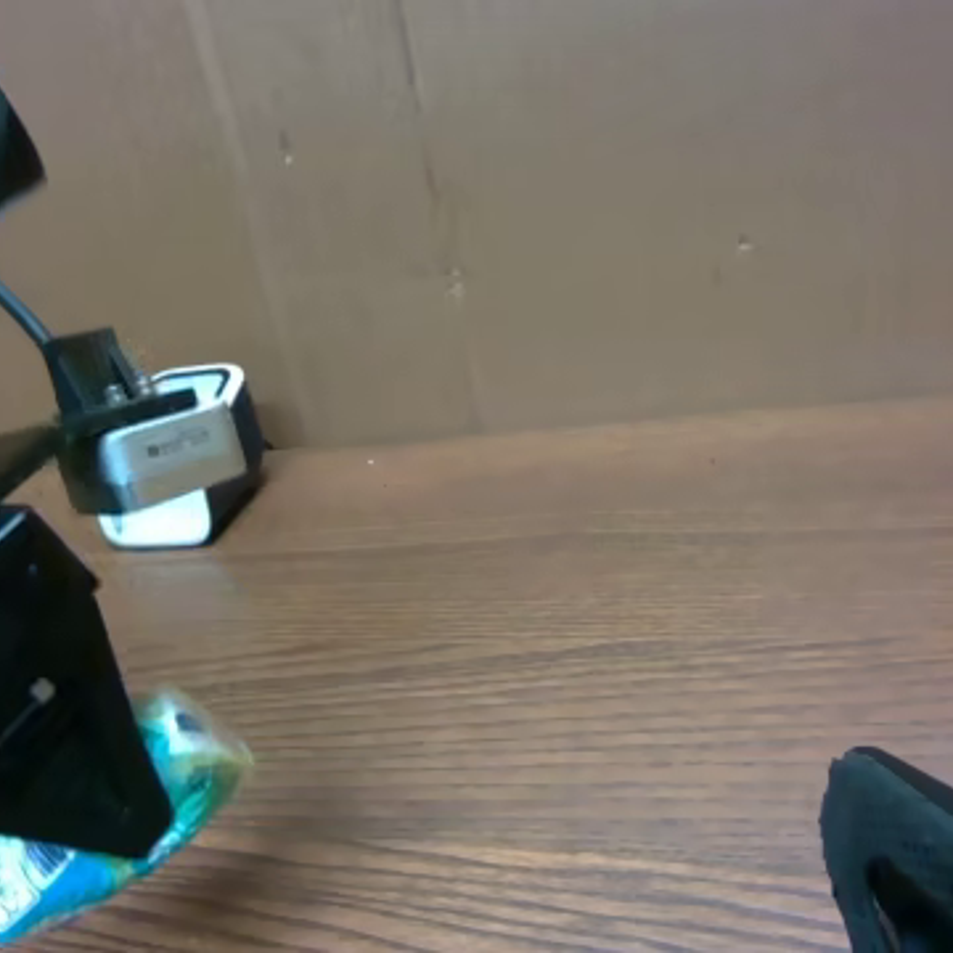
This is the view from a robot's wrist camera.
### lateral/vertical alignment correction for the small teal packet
Left: 110 mm, then down: 140 mm

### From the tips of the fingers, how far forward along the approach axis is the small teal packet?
103 mm

